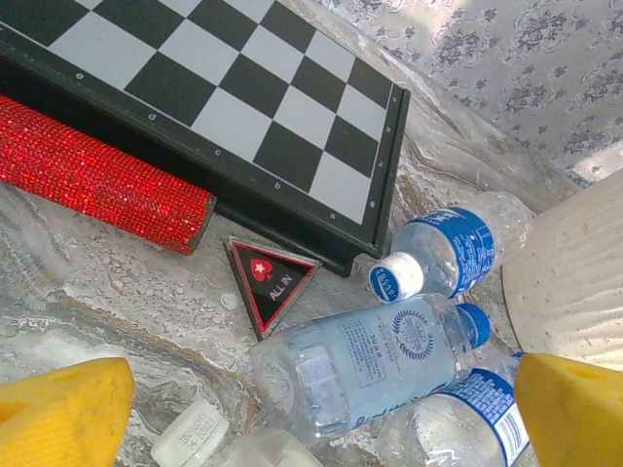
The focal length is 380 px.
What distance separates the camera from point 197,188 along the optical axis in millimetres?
213

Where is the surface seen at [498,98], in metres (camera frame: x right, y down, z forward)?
(0.238, -0.176, 0.494)

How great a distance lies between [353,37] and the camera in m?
0.413

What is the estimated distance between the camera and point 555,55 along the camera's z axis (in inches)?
17.19

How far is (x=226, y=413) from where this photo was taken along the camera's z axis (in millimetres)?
204

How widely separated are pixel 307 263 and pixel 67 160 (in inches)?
5.80

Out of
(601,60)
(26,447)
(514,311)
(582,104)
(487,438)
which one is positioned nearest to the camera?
(26,447)

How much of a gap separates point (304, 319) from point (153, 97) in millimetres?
161

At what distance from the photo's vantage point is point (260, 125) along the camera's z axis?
0.798 ft

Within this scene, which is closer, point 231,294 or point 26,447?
point 26,447

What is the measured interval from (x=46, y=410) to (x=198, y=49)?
0.766ft

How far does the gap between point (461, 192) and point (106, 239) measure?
12.79 inches

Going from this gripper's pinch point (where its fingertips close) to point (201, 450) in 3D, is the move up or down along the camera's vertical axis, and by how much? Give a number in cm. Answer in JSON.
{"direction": "down", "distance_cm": 5.3}

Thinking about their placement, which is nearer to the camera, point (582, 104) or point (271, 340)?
point (271, 340)

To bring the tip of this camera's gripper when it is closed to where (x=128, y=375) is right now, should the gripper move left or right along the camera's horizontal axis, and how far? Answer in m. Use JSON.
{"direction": "left", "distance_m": 0.047}

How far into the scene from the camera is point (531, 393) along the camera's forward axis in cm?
8.6

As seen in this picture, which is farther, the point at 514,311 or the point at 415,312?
the point at 514,311

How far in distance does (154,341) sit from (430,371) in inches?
5.92

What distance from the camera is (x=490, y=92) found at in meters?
0.490

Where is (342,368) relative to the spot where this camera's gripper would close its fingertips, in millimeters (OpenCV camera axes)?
(11, 30, 92)

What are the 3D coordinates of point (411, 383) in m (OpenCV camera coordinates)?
(0.050, 0.079, 0.200)

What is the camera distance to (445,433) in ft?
0.649

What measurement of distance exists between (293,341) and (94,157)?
0.133 m

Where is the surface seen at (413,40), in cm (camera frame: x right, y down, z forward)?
(11.6, -23.1, 45.3)

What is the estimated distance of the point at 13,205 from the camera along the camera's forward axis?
0.196 meters

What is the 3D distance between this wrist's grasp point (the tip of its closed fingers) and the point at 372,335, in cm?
11.3

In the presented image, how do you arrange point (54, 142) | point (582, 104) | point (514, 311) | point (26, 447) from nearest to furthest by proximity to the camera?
point (26, 447) < point (54, 142) < point (514, 311) < point (582, 104)
